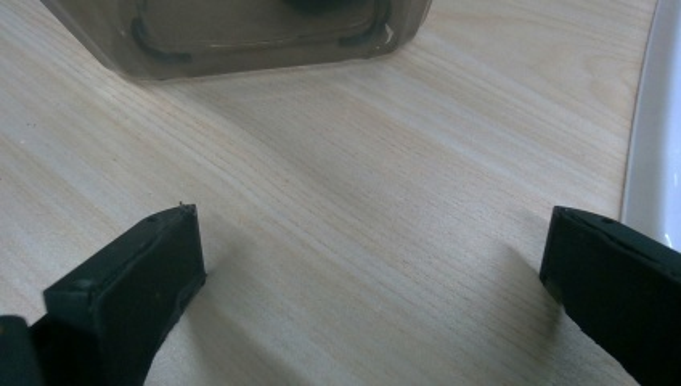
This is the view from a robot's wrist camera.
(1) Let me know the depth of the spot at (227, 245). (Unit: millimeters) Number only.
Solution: 102
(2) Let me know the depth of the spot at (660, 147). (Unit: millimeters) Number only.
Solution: 113
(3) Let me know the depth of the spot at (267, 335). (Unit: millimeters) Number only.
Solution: 91
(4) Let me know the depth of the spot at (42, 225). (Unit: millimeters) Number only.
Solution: 105
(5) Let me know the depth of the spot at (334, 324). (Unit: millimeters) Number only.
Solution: 93
